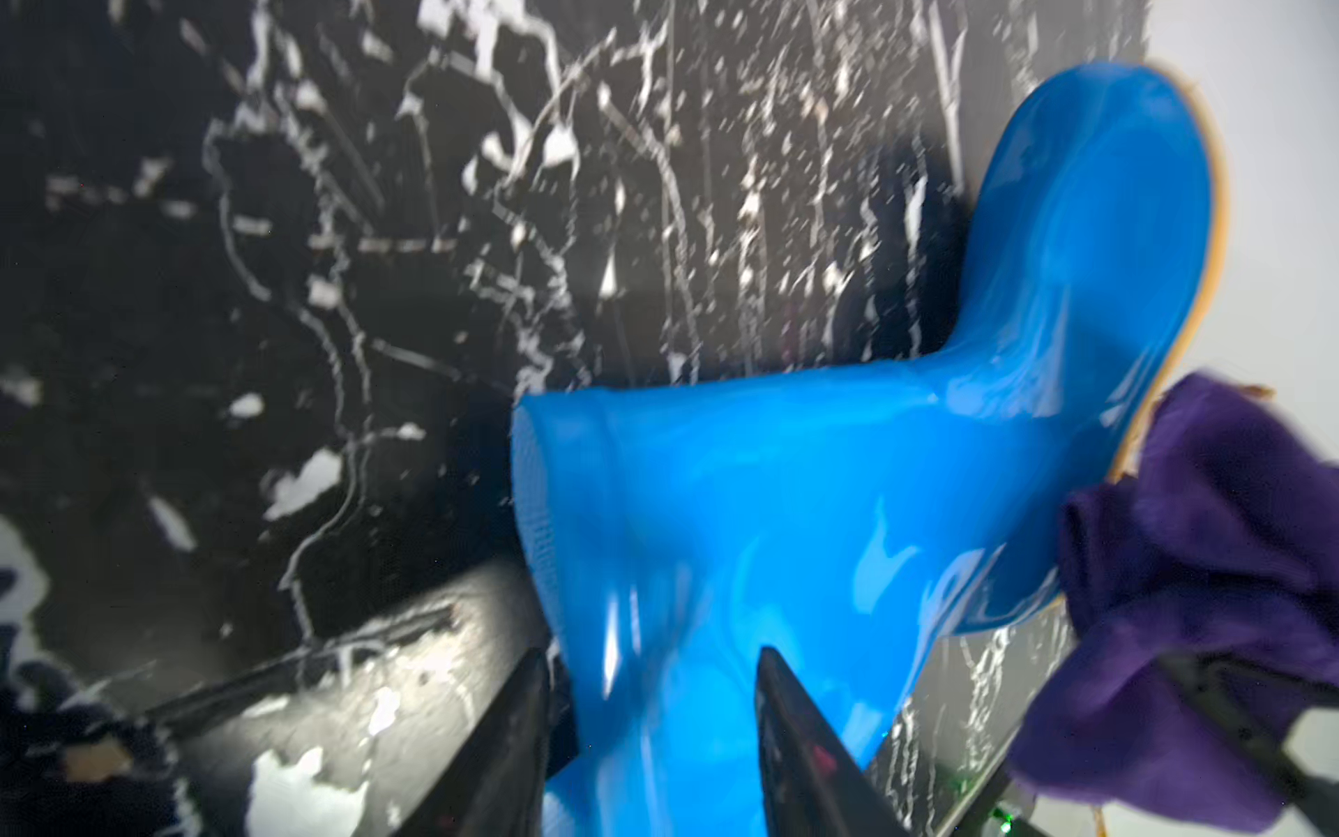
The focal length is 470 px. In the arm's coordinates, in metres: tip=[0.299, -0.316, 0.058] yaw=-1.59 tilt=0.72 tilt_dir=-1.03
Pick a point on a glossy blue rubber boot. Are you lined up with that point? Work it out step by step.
Glossy blue rubber boot: pixel (825, 513)
Going straight down, the gripper lands at: (634, 656)
Offset right in the picture ≈ 0.069 m
Offset up in the picture ≈ 0.016 m
Picture right, in the arm's axes = (cos(yaw), sin(yaw)) = (cos(-1.59), sin(-1.59)) = (-0.019, -1.000)
Picture up, in the arm's axes = (-sin(yaw), cos(yaw)) = (1.000, -0.019)
Move = offset right * picture right + offset up * picture up = 0.069 * (-0.019, -1.000) + 0.016 * (1.000, -0.019) = (0.015, -0.069) m
Goal = tip + move = (0.299, -0.316) + (0.015, -0.069) = (0.314, -0.385) m
Distance to move = sqrt(0.015^2 + (-0.069)^2) = 0.071 m
Lined up (within 0.02 m)? 0.071 >= 0.02, so no
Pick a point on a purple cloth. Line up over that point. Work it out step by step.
Purple cloth: pixel (1201, 547)
Going straight down, the gripper lands at: (634, 656)
Offset right in the picture ≈ 0.172 m
Offset up in the picture ≈ 0.002 m
Picture right, in the arm's axes = (cos(yaw), sin(yaw)) = (cos(-1.59), sin(-1.59)) = (-0.019, -1.000)
Picture up, in the arm's axes = (-sin(yaw), cos(yaw)) = (1.000, -0.019)
Move = offset right * picture right + offset up * picture up = 0.172 * (-0.019, -1.000) + 0.002 * (1.000, -0.019) = (-0.001, -0.172) m
Goal = tip + move = (0.299, -0.316) + (-0.001, -0.172) = (0.298, -0.488) m
Distance to move = sqrt((-0.001)^2 + (-0.172)^2) = 0.172 m
Already lined up (within 0.02 m)? 0.172 >= 0.02, so no
